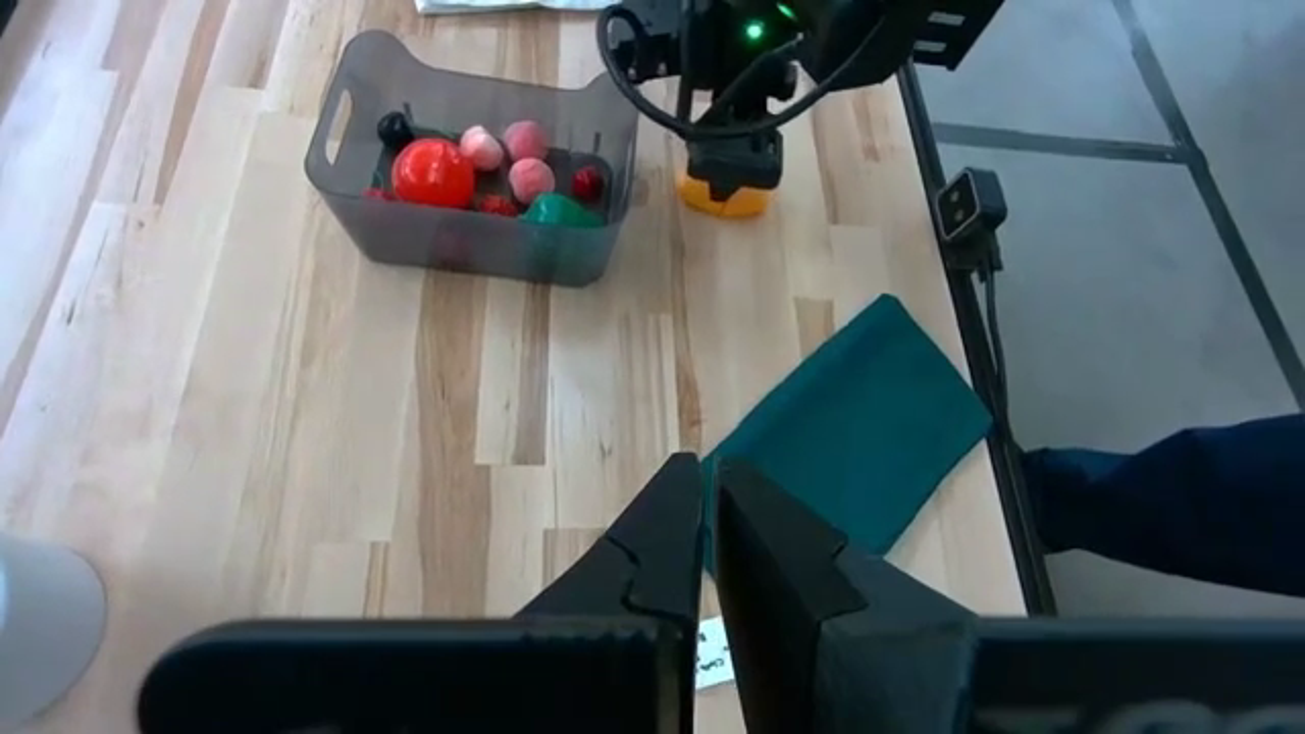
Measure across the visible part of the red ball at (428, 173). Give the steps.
Real span ≈ 5.4 cm
Endpoints: (392, 173), (474, 173)
Span in the image = 474 − 392 = 82 px
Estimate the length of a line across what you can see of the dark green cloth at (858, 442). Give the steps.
Real span ≈ 12.2 cm
Endpoints: (790, 376), (922, 504)
Span in the image = √((922 − 790)² + (504 − 376)²) = 184 px
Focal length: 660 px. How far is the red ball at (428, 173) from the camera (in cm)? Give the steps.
Depth = focal length × real span ÷ span in the image = 660 × 5.4 ÷ 82 = 43.5 cm
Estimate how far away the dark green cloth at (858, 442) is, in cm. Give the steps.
Depth = focal length × real span ÷ span in the image = 660 × 12.2 ÷ 184 = 43.8 cm
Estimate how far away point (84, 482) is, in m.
0.37
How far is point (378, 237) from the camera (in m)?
0.43
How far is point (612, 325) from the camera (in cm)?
46.9
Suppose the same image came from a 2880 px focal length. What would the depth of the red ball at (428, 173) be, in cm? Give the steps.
Depth = focal length × real span ÷ span in the image = 2880 × 5.4 ÷ 82 = 189.7 cm
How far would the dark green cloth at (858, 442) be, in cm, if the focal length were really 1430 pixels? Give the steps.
Depth = focal length × real span ÷ span in the image = 1430 × 12.2 ÷ 184 = 94.8 cm
